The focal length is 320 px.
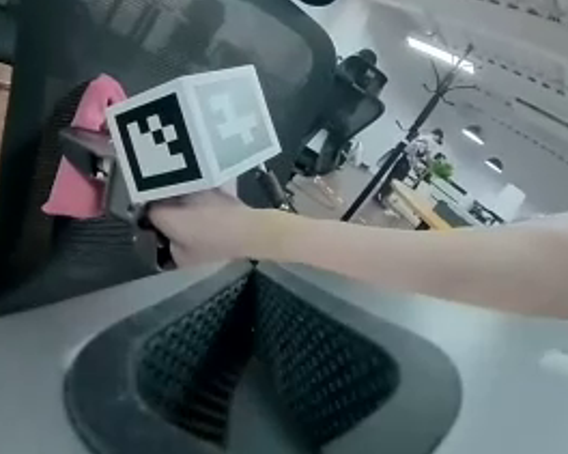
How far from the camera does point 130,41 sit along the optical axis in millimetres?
261

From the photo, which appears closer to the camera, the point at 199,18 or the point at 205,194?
the point at 205,194

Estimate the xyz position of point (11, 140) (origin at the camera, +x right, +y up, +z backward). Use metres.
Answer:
(-0.240, 0.058, -0.226)

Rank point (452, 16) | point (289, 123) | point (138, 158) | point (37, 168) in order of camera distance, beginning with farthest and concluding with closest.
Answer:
point (452, 16) → point (289, 123) → point (37, 168) → point (138, 158)

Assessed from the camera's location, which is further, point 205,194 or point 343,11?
point 343,11

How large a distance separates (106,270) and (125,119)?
0.847ft

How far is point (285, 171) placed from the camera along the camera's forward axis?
1.765 feet

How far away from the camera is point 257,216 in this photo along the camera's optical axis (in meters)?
0.202

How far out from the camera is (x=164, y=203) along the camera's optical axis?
205 millimetres

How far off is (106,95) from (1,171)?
12.2 cm

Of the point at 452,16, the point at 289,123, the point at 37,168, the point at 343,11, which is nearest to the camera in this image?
the point at 37,168

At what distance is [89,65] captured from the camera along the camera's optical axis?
24.5cm

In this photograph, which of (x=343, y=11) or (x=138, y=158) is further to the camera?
(x=343, y=11)

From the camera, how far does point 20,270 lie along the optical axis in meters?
0.290

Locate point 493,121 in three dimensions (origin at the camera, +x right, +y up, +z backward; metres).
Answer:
(3.257, 1.385, -4.431)

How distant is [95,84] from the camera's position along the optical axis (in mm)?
253

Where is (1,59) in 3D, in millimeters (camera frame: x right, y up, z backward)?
(-907, 459, -712)

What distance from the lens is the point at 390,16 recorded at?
3775 millimetres

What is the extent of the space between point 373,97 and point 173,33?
5.579 feet

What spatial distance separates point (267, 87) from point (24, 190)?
33.4 centimetres

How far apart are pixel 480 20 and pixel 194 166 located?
4.031 meters

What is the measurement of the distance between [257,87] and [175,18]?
18.7cm

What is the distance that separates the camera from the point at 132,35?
0.260 metres
